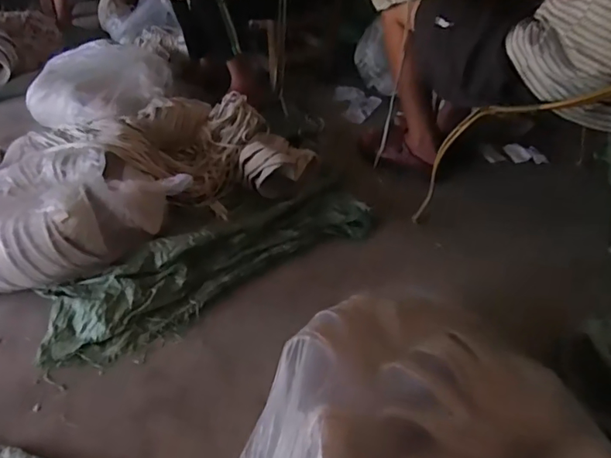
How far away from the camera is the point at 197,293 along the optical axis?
1.119 meters

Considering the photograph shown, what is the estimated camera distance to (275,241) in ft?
4.109

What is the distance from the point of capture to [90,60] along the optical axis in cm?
173.8

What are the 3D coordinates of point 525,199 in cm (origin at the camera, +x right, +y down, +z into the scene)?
(67.0, -8.9, 163.9)

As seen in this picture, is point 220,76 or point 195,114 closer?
point 195,114

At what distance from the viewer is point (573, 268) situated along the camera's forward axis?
116.6 cm

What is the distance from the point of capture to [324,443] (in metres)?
0.641

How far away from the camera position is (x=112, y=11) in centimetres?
218.9

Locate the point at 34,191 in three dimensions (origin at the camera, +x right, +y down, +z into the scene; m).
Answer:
(-0.640, -0.089, 1.215)

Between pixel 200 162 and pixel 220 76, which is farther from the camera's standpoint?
pixel 220 76

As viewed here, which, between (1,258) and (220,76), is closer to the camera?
(1,258)

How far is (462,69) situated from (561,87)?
0.197 meters

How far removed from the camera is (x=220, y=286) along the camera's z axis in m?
1.139

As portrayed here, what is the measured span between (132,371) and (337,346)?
43.1 centimetres

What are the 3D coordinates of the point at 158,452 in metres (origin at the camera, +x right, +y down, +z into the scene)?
(-0.240, 0.364, 0.847)

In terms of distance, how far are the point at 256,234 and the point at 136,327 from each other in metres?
0.354

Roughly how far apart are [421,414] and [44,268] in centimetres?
80.1

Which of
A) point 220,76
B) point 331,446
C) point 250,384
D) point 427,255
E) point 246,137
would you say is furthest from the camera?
point 220,76

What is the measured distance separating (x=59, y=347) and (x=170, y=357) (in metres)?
0.230

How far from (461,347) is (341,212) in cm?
56.3

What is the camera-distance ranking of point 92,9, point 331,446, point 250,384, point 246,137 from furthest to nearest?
1. point 92,9
2. point 246,137
3. point 250,384
4. point 331,446

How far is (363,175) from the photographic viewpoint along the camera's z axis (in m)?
1.509

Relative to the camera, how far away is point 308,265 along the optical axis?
1.194 metres
